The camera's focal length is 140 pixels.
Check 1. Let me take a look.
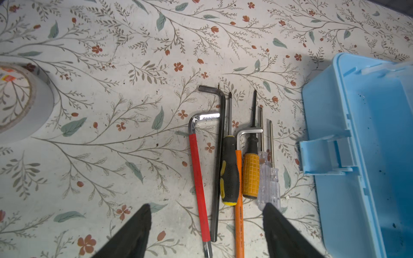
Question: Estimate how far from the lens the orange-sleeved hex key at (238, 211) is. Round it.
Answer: The camera is 19 cm from the orange-sleeved hex key at (238, 211).

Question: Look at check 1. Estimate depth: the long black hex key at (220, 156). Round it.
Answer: Its depth is about 21 cm.

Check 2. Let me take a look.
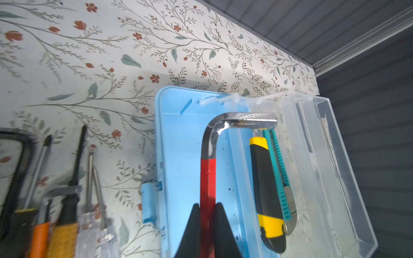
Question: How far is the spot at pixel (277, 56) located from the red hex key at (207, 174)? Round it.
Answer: About 52 cm, straight-line.

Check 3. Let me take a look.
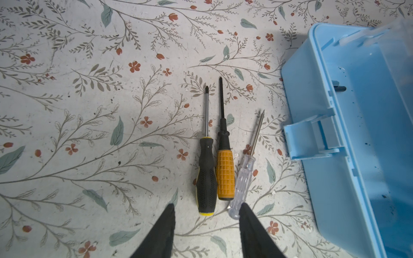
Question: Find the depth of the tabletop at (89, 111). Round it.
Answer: The camera is 18 cm from the tabletop at (89, 111).

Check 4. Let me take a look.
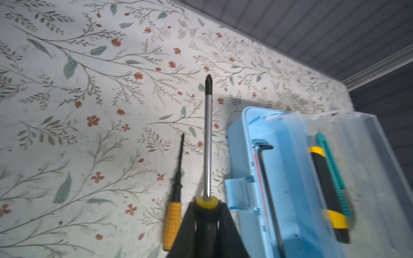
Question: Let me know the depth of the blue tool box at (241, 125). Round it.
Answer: It's about 25 cm away.

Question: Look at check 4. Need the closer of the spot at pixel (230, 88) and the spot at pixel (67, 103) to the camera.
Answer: The spot at pixel (67, 103) sits closer.

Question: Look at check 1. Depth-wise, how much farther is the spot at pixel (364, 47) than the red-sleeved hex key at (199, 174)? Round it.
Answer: It's 13 cm deeper.

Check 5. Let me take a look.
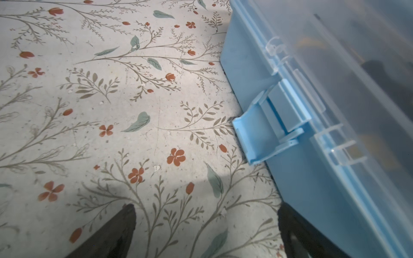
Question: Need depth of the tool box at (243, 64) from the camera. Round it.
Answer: Somewhere near 16 cm.

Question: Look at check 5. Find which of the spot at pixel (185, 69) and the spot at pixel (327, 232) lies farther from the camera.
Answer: My answer is the spot at pixel (185, 69).

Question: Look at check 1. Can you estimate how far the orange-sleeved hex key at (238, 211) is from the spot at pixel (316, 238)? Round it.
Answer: The distance is about 12 cm.

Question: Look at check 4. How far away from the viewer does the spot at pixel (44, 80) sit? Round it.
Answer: It's about 21 cm away.

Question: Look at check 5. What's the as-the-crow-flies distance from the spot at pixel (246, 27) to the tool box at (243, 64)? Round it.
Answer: 3 cm or so.

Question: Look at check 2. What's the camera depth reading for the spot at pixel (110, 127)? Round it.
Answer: Around 21 cm.

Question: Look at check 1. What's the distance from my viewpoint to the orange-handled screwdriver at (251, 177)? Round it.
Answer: Approximately 19 cm.

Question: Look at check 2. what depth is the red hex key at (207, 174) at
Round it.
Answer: I'd say 9 cm.

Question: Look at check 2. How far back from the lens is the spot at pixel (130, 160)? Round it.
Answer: Somewhere near 21 cm.

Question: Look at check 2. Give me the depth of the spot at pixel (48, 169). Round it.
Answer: The spot at pixel (48, 169) sits about 17 cm away.

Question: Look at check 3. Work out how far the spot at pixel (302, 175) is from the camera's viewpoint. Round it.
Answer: Roughly 21 cm from the viewpoint.

